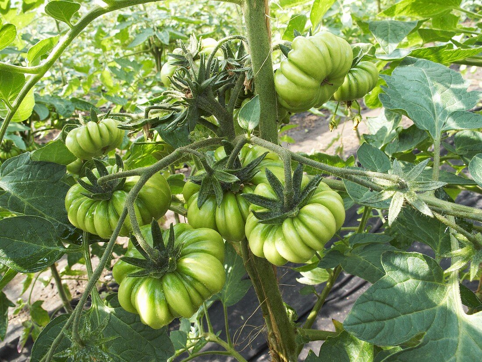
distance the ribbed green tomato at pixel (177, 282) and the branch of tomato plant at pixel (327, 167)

13.3 cm

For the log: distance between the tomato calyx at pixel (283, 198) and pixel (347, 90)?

15.8 cm

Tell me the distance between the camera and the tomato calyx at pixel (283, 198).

34.6 cm

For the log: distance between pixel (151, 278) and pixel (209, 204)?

7.1 cm

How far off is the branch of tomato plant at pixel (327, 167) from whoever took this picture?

34.0 cm

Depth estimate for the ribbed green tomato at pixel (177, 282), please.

35.0 cm

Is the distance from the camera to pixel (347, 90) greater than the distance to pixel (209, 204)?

Yes

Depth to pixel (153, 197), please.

40.0 cm

